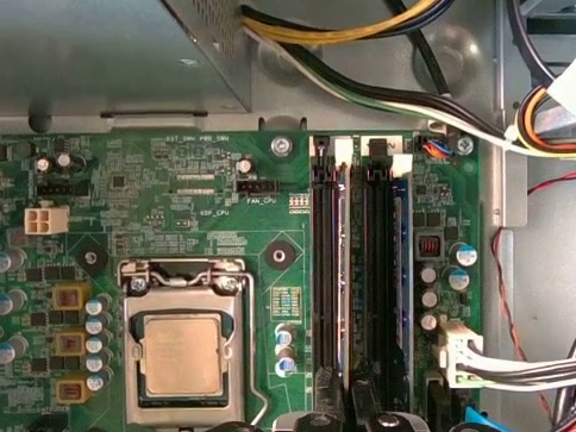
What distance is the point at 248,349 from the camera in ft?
0.628

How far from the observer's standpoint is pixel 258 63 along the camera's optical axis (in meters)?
0.197

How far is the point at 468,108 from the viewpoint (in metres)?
0.195

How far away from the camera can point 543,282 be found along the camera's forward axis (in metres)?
0.201

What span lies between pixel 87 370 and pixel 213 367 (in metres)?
0.052

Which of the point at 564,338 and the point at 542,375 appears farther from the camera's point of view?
the point at 564,338

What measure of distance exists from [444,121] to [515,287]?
0.081 meters

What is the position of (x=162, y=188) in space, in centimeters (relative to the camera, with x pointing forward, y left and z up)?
(19.2, 5.0, 1.1)

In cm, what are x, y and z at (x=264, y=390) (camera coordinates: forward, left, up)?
(19.2, 0.9, -7.0)

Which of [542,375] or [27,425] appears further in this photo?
[27,425]

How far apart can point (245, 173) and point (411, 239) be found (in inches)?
2.67

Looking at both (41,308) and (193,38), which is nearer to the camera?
(193,38)

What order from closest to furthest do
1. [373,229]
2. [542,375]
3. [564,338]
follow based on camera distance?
[542,375] → [373,229] → [564,338]

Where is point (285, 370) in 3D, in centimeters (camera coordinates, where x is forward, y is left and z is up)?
(18.8, 0.1, -6.1)

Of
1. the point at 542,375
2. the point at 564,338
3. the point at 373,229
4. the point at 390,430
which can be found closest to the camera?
the point at 390,430

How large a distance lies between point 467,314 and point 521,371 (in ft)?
0.128

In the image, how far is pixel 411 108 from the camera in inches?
7.16

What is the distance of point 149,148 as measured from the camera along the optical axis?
0.630 ft

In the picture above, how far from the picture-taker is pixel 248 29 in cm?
17.6

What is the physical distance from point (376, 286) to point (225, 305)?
0.195 feet

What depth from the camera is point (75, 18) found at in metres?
0.092

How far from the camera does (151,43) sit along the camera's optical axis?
0.106 meters

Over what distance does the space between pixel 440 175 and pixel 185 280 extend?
110mm
